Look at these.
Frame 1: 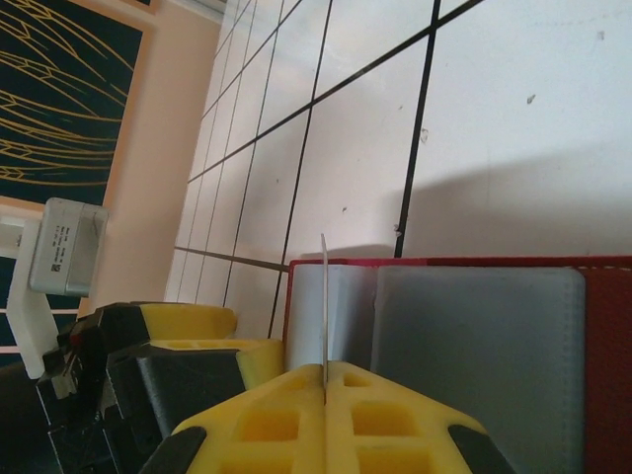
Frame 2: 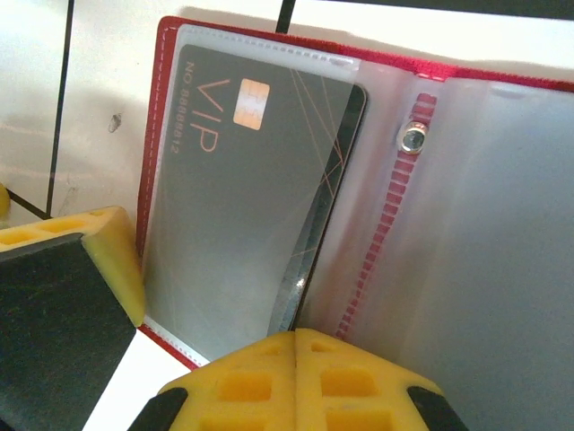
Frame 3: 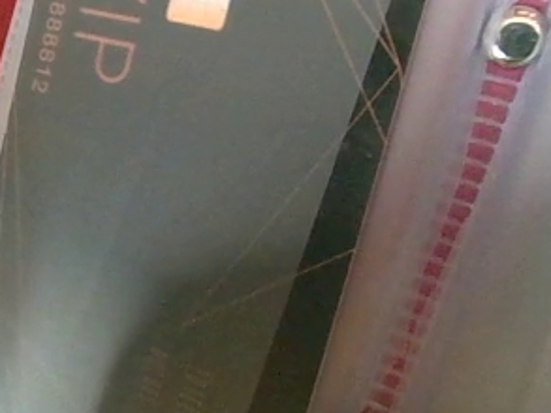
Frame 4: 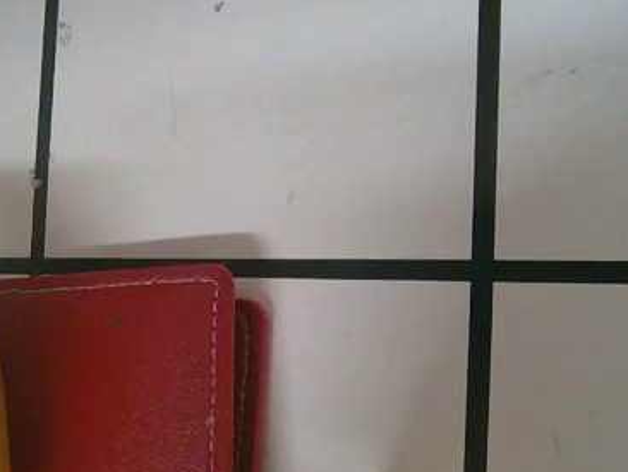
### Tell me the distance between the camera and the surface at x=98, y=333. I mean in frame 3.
Approximately 105 mm

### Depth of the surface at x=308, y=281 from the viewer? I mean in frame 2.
Approximately 89 mm

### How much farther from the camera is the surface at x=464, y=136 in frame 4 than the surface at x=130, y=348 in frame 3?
30 mm

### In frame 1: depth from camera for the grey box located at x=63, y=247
Approximately 168 mm

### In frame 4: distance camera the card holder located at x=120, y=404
Approximately 123 mm

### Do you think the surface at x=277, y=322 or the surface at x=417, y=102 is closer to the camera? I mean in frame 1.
The surface at x=417, y=102

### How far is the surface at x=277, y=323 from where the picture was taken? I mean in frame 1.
Approximately 216 mm

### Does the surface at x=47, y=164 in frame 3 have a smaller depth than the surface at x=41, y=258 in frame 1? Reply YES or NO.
YES

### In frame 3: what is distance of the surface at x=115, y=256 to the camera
Approximately 104 mm

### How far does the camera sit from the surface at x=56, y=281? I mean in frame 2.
Approximately 84 mm

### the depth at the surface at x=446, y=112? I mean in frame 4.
Approximately 135 mm

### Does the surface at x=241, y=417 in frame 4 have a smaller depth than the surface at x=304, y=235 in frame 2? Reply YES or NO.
NO

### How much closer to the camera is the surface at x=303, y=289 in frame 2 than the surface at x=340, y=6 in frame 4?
54 mm

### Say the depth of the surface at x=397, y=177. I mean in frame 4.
Approximately 136 mm

